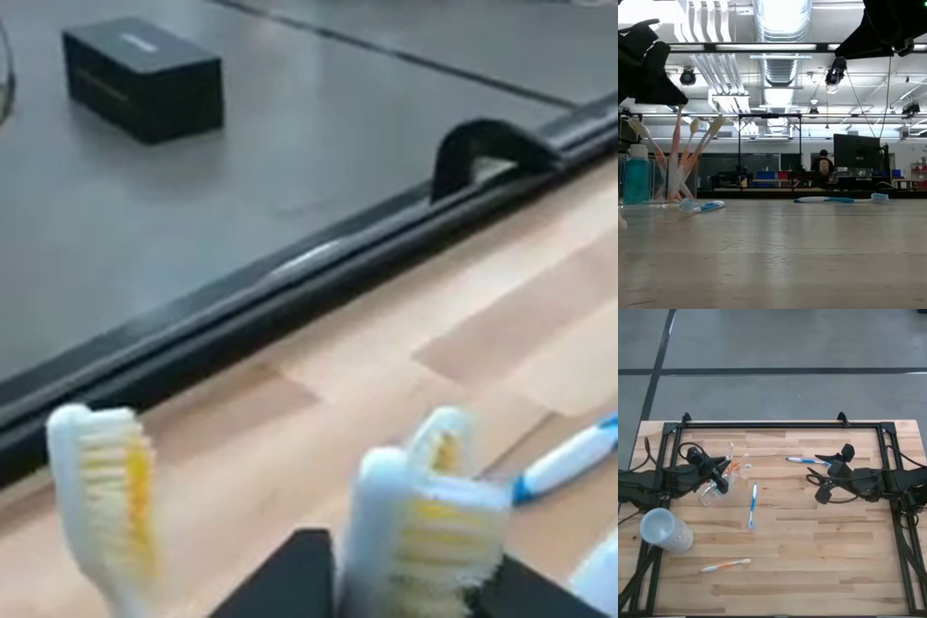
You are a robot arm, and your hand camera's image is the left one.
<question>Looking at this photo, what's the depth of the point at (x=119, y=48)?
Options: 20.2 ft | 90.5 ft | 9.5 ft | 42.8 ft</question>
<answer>9.5 ft</answer>
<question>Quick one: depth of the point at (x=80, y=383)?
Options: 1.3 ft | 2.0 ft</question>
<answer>1.3 ft</answer>
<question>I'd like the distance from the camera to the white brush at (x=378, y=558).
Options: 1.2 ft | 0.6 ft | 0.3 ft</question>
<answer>0.3 ft</answer>
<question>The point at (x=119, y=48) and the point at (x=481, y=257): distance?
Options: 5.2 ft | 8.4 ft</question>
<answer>8.4 ft</answer>
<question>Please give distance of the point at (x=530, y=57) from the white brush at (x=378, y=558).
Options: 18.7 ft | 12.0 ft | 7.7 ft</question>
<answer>12.0 ft</answer>
